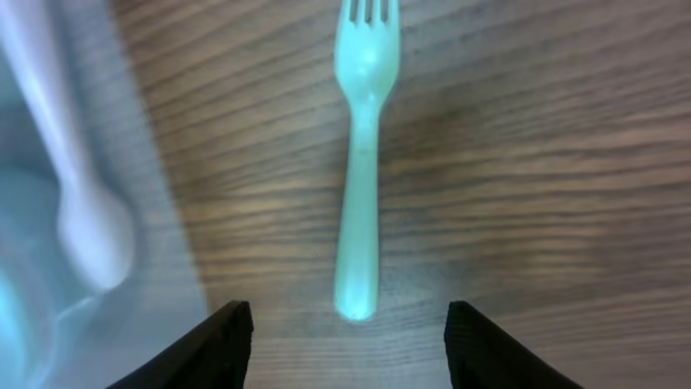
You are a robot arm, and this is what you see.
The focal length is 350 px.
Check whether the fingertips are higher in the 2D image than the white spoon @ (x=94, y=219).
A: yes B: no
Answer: B
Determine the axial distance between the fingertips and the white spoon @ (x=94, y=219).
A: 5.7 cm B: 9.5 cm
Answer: B
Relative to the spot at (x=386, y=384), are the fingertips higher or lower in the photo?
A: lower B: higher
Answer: B
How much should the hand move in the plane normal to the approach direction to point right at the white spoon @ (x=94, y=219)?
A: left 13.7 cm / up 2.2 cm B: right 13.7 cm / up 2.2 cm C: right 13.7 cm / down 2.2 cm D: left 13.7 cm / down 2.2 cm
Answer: D
